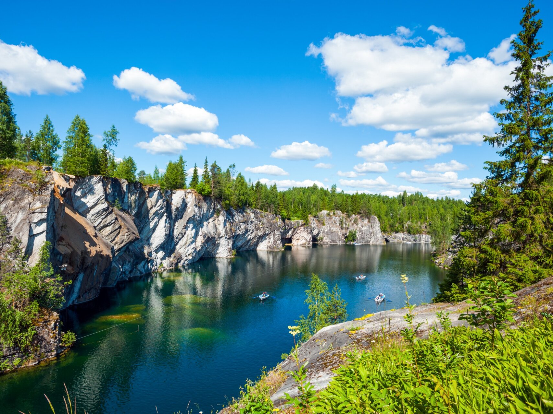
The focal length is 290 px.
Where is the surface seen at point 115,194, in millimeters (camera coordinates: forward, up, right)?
(52333, 2177, -28957)

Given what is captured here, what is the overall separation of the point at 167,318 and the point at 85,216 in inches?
913

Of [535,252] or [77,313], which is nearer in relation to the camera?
[535,252]

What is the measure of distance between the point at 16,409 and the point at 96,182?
3544 centimetres

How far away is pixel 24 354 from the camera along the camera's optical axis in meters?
24.4

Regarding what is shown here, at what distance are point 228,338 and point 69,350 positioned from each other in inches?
579

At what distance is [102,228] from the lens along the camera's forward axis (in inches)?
1903

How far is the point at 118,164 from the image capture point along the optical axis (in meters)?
66.5

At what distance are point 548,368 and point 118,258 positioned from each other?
2347 inches

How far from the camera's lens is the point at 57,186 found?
3493 cm

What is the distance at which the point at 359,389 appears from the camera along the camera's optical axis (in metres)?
3.19

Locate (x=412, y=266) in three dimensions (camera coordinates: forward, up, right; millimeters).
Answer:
(71364, -14830, 33550)

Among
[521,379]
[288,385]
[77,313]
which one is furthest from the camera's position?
[77,313]

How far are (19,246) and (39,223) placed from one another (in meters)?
2.76

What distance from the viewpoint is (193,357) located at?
27331 millimetres

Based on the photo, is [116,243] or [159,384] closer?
[159,384]

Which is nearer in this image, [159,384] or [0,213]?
[159,384]

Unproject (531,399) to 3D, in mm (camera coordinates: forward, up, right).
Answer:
(2258, -1519, 2002)

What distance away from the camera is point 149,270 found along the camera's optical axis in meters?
64.3

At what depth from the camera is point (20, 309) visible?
84.0 feet

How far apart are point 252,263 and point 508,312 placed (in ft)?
246

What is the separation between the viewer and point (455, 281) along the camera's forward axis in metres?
23.1

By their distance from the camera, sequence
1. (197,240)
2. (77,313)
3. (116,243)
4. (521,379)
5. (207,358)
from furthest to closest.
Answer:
(197,240) > (116,243) > (77,313) > (207,358) > (521,379)
